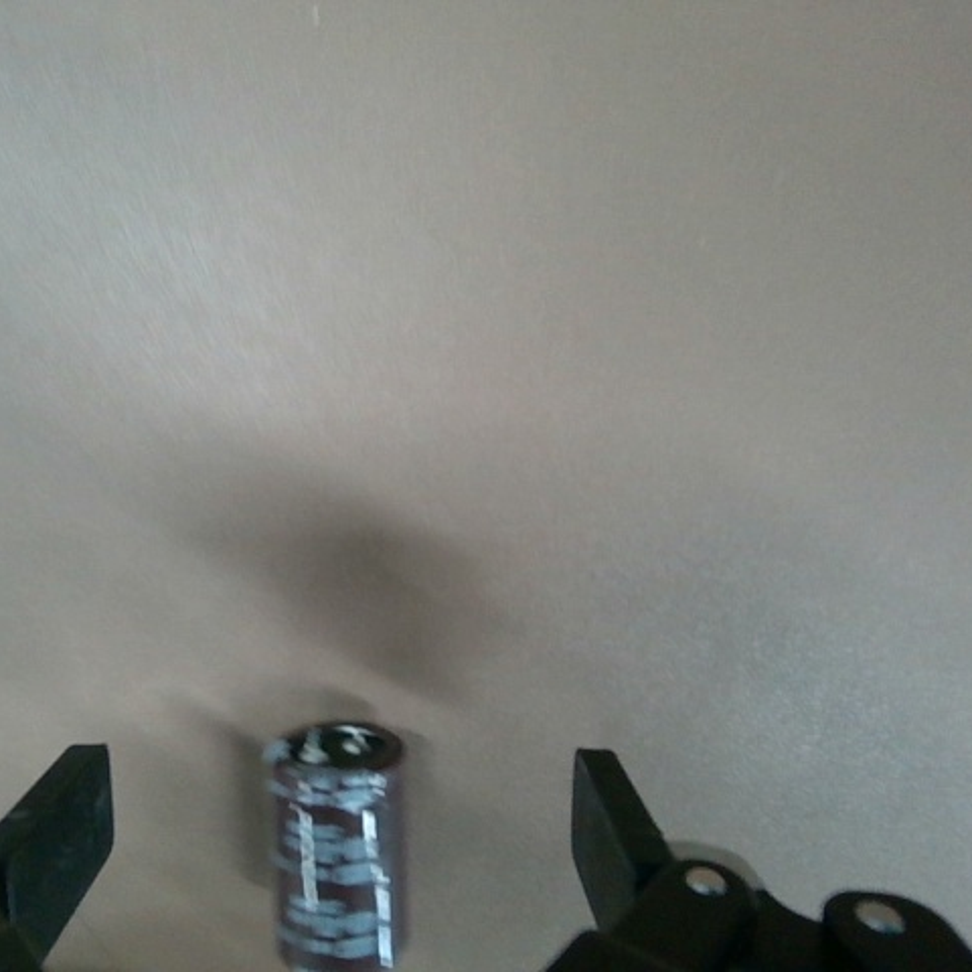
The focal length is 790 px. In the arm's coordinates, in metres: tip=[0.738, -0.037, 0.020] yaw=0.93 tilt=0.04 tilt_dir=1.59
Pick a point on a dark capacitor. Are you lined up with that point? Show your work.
Dark capacitor: at (337, 841)
Spot straight below the gripper: (341, 791)
Offset right in the picture ≈ 0.000 m
Offset up in the picture ≈ -0.008 m
Picture right, in the arm's axes = (cos(yaw), sin(yaw)) = (cos(0.93), sin(0.93)) = (0.598, 0.802)
Picture up, in the arm's axes = (-sin(yaw), cos(yaw)) = (-0.802, 0.598)
Move = offset right · picture right + offset up · picture up = 0.000 · (0.598, 0.802) + (-0.008) · (-0.802, 0.598) = (0.006, -0.005) m
New position = tip + move = (0.738, -0.037) + (0.006, -0.005) = (0.744, -0.042) m
Length of the move = √(0.006² + (-0.005)²) = 0.008 m
Lined up (within 0.02 m)? 0.008 < 0.02, so yes
